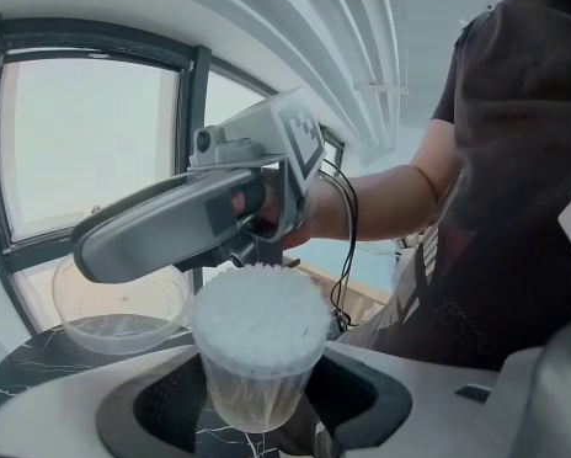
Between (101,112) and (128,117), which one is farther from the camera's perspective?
(128,117)

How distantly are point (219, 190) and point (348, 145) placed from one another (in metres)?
3.22

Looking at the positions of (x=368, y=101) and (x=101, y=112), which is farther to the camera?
(x=368, y=101)

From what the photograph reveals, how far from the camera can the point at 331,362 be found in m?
0.07

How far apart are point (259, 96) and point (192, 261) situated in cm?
139.4

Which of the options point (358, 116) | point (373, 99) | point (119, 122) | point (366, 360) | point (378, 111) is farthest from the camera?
point (358, 116)

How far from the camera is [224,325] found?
0.06m

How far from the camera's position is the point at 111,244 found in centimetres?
5.6

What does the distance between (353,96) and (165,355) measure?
2.14 metres

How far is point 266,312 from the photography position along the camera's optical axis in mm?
62

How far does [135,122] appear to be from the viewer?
24.33 inches

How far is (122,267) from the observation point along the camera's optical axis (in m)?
0.06

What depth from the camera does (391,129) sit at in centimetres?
226.1

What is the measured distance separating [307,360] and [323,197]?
0.15 m

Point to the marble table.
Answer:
(19,373)

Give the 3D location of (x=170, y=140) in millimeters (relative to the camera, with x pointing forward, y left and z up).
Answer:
(786, 547, 457)

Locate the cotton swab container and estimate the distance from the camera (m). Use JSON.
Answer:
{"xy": [254, 329], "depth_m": 0.057}

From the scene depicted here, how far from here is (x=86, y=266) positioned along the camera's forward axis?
51 millimetres

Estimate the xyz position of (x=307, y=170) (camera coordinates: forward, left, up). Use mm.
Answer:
(137, -16, 43)
